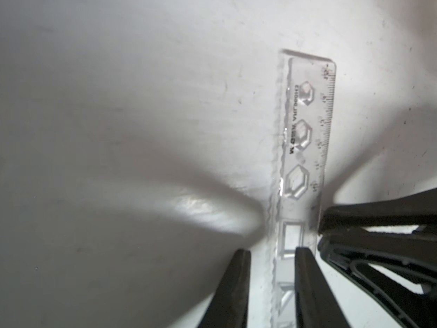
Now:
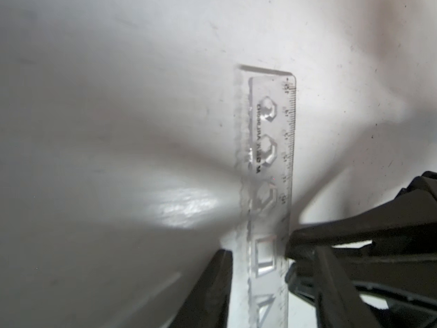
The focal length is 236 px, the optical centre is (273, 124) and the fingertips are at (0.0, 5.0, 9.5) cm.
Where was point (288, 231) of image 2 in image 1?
[318, 215]
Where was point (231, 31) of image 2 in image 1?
[250, 2]
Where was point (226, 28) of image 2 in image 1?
out of view
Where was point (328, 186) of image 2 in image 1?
[356, 173]
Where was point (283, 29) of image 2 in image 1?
[307, 1]
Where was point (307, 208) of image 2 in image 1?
[338, 192]
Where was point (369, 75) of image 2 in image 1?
[403, 54]
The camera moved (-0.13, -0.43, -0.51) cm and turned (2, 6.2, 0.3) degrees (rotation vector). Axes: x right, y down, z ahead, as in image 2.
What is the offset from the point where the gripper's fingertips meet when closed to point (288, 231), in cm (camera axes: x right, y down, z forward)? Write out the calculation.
In image 1: (318, 215)
Lens distortion: small
Without the rotation = (318, 215) rotated by (-2, -6.2, -0.3) degrees = (293, 223)
Parallax in y = 223 − 231 = -8 px, too small to triangulate
Depth ≈ 11.6 cm
Right of the camera ≈ 0.7 cm
Down from the camera ≈ 4.9 cm
From the fingertips = (right, down, depth) − fingertips = (0.7, 4.9, 11.6) − (0.0, 5.0, 9.5) = (0.7, -0.1, 2.1) cm
Between the fingers? no
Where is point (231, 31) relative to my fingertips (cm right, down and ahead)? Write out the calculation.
In image 1: (250, 2)
Lens distortion: small
Without the rotation = (250, 2) rotated by (-2, -6.2, -0.3) degrees = (224, 11)
Parallax in y = 11 − 31 = -20 px
Pixels from centre = 11 − 124 = -113 px
Depth = (focal length × move down − pixels from centre × move ahead) ÷ parallax = (236 × (-0.43) − (-113) × (-0.51)) ÷ (-20) = (-101.48 − 57.63) ÷ (-20) = -159.11 ÷ (-20) = 8.0 cm
Right of the camera ≈ -1.4 cm
Down from the camera ≈ -2.9 cm
From the fingertips = (right, down, depth) − fingertips = (-1.4, -2.9, 8.0) − (0.0, 5.0, 9.5) = (-1.4, -7.9, -1.5) cm
Between the fingers? no
